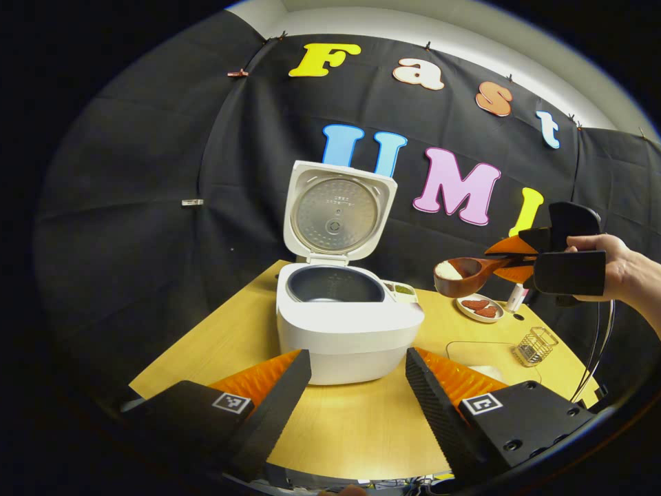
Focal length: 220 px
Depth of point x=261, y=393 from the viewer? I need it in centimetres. around 8.7 centimetres
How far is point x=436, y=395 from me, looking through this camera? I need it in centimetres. around 7.6 centimetres
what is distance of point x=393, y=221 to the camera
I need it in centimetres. around 84.3 centimetres
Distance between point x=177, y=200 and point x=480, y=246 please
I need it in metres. around 1.313 metres
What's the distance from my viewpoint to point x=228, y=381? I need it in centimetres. around 9.2 centimetres
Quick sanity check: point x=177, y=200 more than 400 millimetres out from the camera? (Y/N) Y
